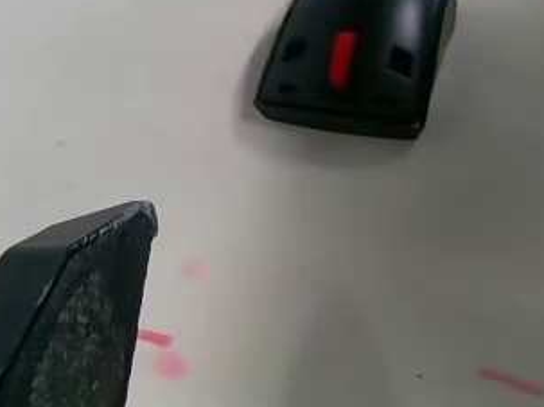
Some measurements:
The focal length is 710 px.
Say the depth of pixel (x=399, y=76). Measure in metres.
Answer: About 0.225m.
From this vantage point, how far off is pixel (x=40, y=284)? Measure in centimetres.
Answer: About 7.1cm.
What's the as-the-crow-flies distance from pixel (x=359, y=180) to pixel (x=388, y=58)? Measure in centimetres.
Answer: About 4.1cm.
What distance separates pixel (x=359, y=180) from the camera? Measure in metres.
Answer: About 0.229m.
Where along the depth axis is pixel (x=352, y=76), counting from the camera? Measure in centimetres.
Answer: About 22.6cm.
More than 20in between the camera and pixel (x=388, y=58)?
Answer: No.
